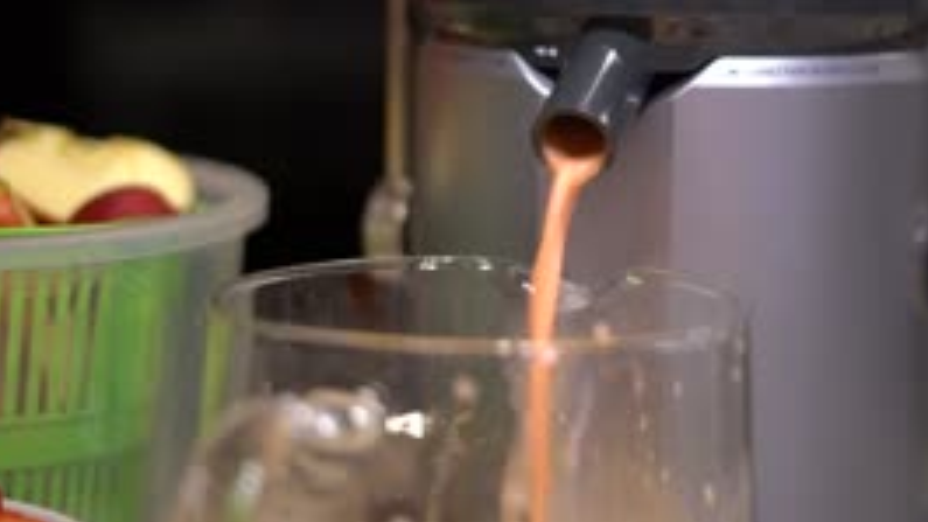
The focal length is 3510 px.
[INFO] viewer distance to the sliced apple at <82, 169>: 1.3 metres.
